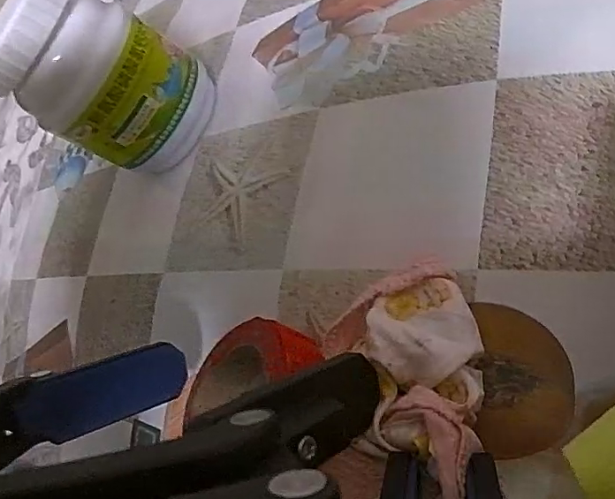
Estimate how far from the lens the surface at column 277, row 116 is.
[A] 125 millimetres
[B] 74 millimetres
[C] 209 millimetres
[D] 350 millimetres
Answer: C
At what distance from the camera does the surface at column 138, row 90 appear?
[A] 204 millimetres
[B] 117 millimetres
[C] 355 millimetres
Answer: A
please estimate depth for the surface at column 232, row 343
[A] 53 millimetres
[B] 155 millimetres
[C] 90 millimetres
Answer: B
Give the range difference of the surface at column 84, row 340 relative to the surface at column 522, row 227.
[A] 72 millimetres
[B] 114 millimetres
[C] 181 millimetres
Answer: B
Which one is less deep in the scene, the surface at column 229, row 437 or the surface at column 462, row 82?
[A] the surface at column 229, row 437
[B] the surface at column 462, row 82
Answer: A
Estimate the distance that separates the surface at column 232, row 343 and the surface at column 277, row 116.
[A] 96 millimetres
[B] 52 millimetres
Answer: A
